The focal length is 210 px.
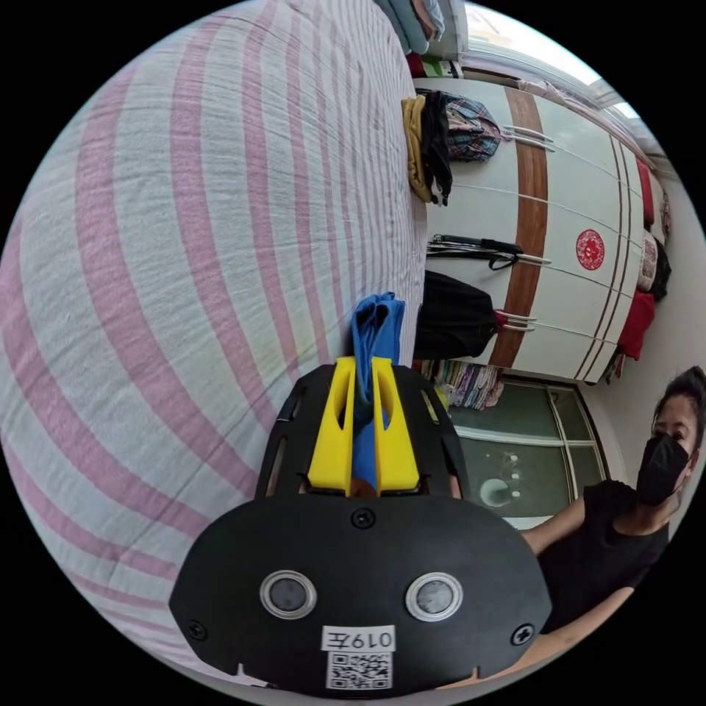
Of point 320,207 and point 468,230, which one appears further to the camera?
point 468,230

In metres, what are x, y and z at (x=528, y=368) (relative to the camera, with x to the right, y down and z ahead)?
(1.738, 0.109, 1.665)

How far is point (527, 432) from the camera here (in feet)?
6.06

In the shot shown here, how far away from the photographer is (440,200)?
0.59 meters

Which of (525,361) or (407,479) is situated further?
(525,361)

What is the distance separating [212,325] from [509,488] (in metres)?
2.40

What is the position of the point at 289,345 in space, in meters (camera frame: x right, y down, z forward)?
(-0.043, -0.008, 0.129)

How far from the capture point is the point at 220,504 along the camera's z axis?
0.08m

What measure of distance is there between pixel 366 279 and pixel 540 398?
3.31 metres

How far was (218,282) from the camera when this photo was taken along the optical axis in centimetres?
7.2

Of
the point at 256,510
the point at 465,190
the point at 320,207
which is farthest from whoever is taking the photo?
the point at 465,190

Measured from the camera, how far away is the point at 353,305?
230mm

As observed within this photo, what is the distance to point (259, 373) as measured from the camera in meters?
0.10

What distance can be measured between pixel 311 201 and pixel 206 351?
120 mm

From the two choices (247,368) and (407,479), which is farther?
(247,368)

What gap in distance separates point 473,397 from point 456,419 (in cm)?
32.5

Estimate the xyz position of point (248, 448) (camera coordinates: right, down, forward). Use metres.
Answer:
(-0.061, 0.051, 0.101)

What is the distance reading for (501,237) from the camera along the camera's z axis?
116.9 cm

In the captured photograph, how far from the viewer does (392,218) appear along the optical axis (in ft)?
1.09

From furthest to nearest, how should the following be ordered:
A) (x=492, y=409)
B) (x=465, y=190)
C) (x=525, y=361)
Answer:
(x=492, y=409) > (x=525, y=361) > (x=465, y=190)

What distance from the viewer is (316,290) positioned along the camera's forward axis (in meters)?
0.15

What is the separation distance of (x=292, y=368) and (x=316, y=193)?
0.13 meters

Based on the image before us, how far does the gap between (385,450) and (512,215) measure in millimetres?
1831
